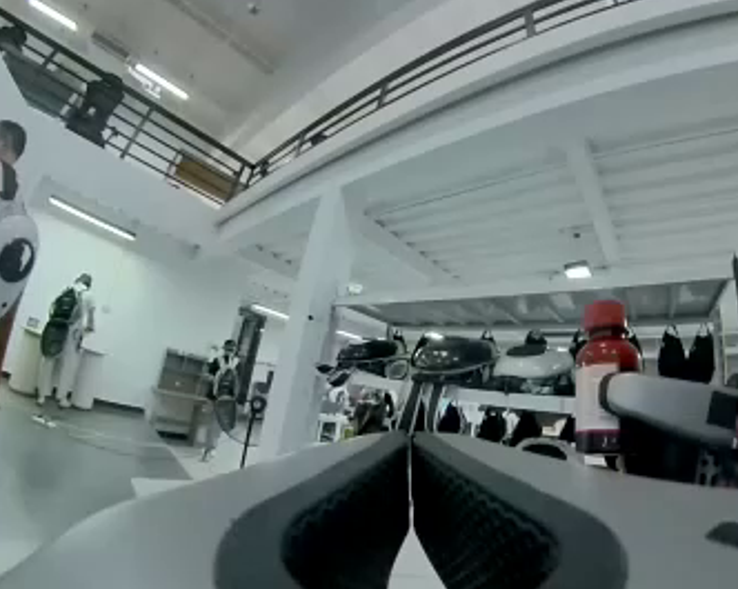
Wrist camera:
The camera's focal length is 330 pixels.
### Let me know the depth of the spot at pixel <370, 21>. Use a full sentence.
The distance from the camera to the spot at pixel <370, 21> is 360 centimeters.

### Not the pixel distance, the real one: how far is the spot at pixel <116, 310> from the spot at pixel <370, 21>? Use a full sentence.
The vector from the spot at pixel <116, 310> to the spot at pixel <370, 21> has a length of 515 centimeters.

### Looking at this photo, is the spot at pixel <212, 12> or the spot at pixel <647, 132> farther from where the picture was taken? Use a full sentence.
Between the spot at pixel <212, 12> and the spot at pixel <647, 132>, the one lying at greater depth is the spot at pixel <212, 12>.

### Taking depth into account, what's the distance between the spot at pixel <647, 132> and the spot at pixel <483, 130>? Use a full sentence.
The spot at pixel <647, 132> and the spot at pixel <483, 130> sit about 100 centimeters from each other.

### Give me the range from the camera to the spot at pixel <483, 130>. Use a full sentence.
The range from the camera to the spot at pixel <483, 130> is 146 centimeters.

